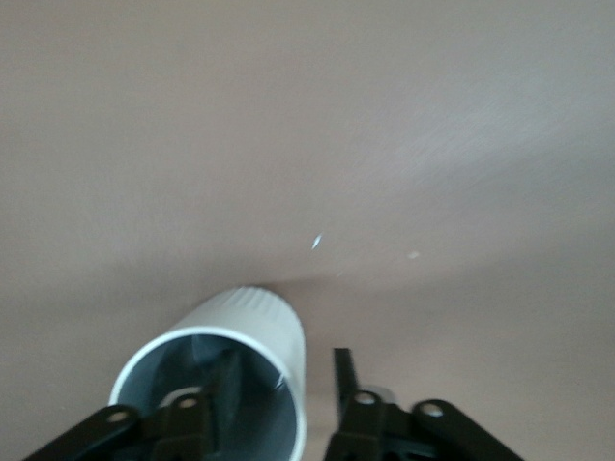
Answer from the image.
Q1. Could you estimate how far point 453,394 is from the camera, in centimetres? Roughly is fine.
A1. approx. 24 centimetres

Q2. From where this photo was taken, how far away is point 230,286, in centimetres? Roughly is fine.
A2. approx. 24 centimetres

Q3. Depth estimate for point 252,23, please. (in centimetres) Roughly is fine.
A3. approx. 24 centimetres

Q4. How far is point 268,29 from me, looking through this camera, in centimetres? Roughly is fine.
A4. approx. 24 centimetres

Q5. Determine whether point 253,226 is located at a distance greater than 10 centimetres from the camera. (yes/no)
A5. yes

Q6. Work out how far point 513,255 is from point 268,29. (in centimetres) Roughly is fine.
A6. approx. 21 centimetres

